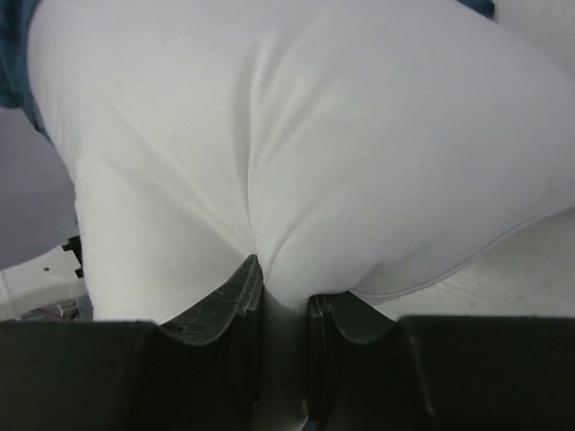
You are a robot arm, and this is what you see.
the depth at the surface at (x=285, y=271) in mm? 98mm
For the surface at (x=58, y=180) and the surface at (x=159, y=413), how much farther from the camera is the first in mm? 654mm
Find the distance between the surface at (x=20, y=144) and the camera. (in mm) 613mm
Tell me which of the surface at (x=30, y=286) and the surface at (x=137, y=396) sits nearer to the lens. the surface at (x=137, y=396)
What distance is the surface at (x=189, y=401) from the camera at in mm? 44mm
